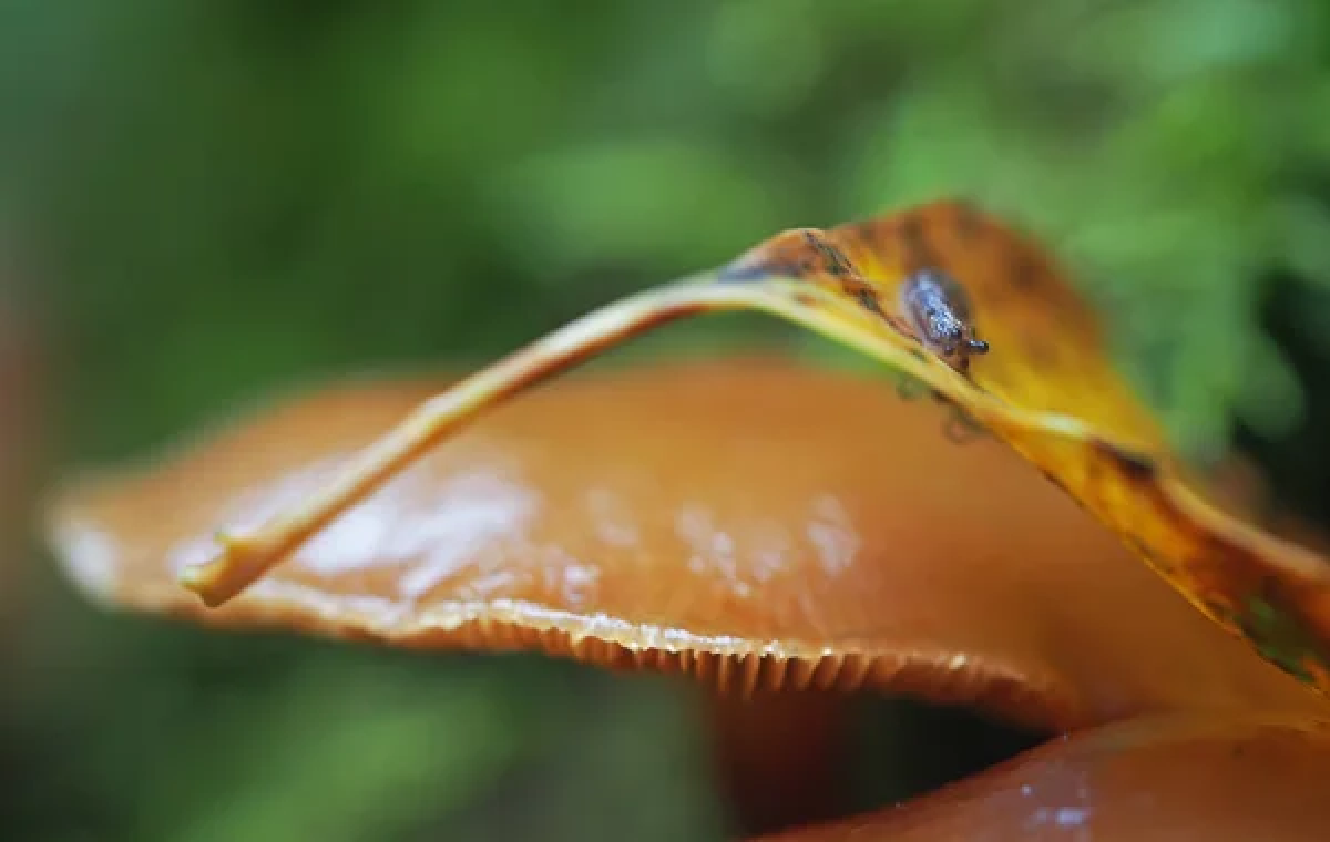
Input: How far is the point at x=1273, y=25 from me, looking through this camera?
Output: 9.7 centimetres
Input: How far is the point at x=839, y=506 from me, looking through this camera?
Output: 7.5 centimetres
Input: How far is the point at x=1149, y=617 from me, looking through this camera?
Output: 7.4 centimetres
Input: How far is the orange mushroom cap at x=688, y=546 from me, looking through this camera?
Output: 7.2 centimetres
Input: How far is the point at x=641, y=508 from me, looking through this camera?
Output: 7.5 centimetres
